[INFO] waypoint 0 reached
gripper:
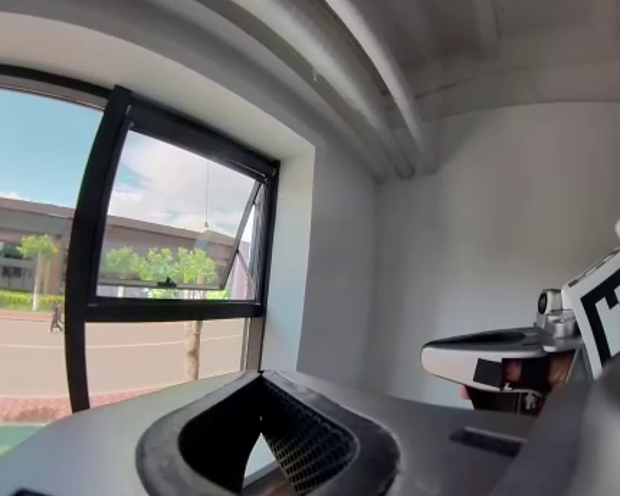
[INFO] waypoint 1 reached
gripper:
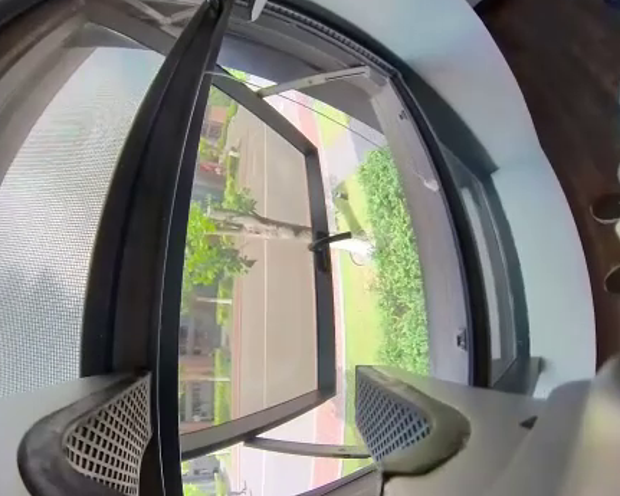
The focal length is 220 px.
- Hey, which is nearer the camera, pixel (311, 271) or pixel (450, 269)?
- Pretty sure it's pixel (450, 269).
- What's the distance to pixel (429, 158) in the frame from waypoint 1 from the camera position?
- It's 0.41 m away.
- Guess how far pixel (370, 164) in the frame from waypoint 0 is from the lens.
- I'd say 1.74 m.
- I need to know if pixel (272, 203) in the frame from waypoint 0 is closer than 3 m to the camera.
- Yes
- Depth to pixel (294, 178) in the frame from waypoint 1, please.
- 0.65 m from the camera.
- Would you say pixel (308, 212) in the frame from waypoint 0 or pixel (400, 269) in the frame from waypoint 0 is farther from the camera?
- Pixel (400, 269) in the frame from waypoint 0 lies farther out.
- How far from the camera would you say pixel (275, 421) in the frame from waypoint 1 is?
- 0.33 m from the camera.
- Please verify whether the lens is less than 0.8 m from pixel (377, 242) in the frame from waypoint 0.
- No
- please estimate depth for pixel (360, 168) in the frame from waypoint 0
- The depth is 1.70 m.
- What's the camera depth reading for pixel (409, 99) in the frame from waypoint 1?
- Roughly 0.47 m from the viewpoint.
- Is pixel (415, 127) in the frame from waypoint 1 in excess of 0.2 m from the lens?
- Yes
